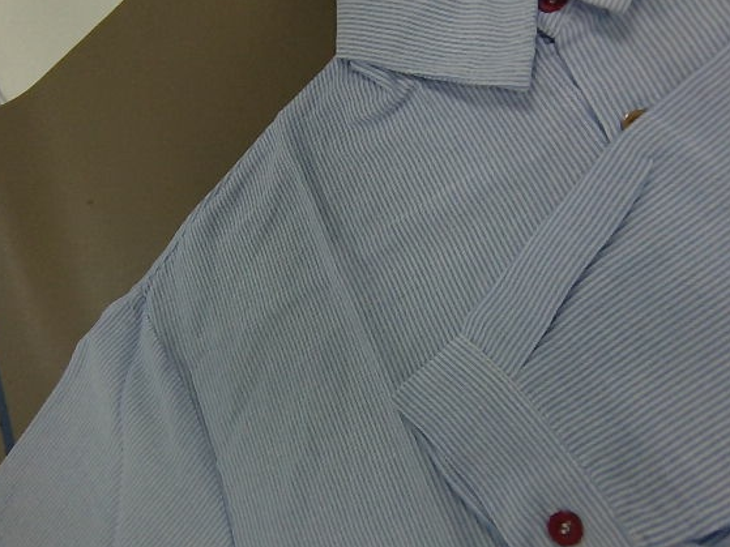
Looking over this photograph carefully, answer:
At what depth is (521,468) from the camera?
241mm

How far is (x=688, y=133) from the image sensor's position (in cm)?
23.9

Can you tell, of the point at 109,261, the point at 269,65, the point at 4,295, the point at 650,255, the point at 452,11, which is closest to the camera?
the point at 650,255

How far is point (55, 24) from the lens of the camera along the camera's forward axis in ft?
2.00

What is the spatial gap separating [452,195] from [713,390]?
13.0 centimetres

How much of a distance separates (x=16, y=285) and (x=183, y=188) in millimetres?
152

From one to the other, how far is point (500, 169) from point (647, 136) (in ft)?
0.20

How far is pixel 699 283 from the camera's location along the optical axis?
22.8 centimetres

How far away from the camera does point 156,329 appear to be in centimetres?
34.9

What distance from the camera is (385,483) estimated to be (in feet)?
0.87

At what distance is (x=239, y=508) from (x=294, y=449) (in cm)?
4.5

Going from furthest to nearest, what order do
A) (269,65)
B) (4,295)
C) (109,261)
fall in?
(4,295)
(109,261)
(269,65)

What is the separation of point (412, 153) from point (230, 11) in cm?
15.8

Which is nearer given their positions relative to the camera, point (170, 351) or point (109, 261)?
point (170, 351)

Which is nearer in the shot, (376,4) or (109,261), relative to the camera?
(376,4)

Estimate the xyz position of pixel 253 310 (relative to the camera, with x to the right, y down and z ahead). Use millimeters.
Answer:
(-59, 19, 320)

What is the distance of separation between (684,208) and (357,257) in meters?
0.14

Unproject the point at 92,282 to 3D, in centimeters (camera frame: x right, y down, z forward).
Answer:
(-17.1, 0.6, 37.8)

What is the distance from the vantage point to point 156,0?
1.279ft

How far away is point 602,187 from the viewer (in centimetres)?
24.7

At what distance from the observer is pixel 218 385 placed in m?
0.32

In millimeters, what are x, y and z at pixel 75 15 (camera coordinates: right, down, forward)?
(-290, -258, 597)

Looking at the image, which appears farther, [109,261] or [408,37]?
[109,261]
